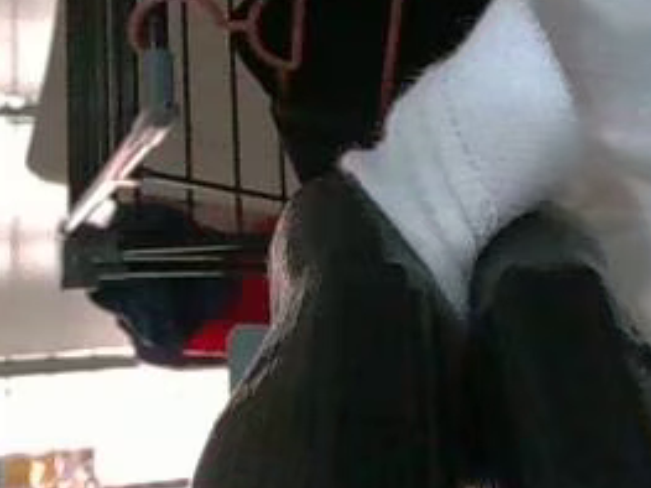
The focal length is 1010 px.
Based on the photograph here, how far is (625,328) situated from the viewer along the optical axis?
68 mm

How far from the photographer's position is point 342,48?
736 mm

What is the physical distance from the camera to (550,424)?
0.06 metres

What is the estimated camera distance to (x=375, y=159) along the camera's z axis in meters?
0.09

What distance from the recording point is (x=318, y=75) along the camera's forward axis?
74.7cm

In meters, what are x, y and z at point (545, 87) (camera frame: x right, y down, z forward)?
(0.019, -0.013, 0.084)

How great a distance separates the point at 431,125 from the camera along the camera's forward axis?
84mm

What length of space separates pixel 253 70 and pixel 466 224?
2.259ft

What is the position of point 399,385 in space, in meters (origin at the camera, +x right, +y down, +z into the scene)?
(0.005, 0.009, 0.065)

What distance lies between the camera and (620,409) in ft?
0.21

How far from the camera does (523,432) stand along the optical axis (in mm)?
64

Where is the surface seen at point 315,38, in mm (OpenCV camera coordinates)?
(-7, -153, 731)

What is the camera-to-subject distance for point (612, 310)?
70 millimetres

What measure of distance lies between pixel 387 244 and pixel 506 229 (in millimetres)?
10
